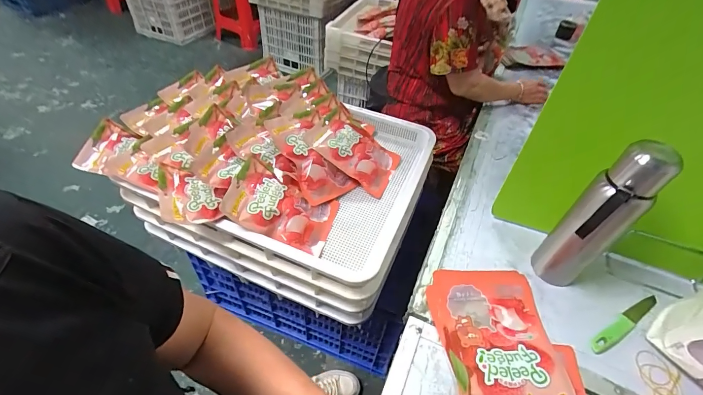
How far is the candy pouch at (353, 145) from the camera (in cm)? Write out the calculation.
Edges: (313, 127), (384, 191)
Actual span ≈ 22.6 cm
Apparent span = √((384 − 313)² + (191 − 127)²) = 96 px
Focal length ≈ 340 px
Depth = focal length × actual span ÷ apparent span = 340 × 22.6 ÷ 96 = 80.0 cm
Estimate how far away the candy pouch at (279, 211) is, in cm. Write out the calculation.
Edges: (231, 180), (328, 234)
Actual span ≈ 22.3 cm
Apparent span = √((328 − 231)² + (234 − 180)²) = 111 px
Depth = focal length × actual span ÷ apparent span = 340 × 22.3 ÷ 111 = 68.3 cm
